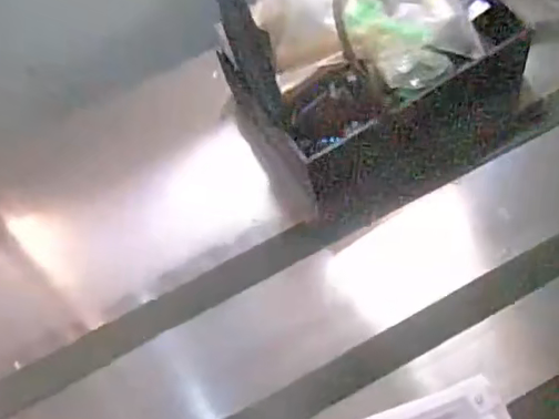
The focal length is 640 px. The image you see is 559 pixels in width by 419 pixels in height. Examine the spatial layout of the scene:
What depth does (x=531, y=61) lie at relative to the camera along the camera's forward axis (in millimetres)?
593

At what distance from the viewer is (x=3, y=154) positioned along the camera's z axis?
744 mm

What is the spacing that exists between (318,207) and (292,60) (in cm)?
12.6

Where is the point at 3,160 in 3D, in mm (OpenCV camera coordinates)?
(-289, -49, 745)

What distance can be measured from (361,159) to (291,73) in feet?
0.302

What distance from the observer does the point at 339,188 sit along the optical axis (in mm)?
520

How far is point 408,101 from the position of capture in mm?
520

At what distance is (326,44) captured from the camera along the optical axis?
21.02 inches

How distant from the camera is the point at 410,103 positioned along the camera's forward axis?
0.520m

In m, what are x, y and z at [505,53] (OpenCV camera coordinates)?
(0.190, -0.129, 0.531)

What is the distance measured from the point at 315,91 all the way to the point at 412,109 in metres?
0.080

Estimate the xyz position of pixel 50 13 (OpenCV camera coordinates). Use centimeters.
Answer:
(-23.3, -20.1, 74.1)

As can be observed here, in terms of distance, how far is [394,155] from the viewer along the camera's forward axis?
0.526 metres

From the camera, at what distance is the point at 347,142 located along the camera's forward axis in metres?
0.510

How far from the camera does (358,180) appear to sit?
522mm

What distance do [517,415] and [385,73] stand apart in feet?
0.919
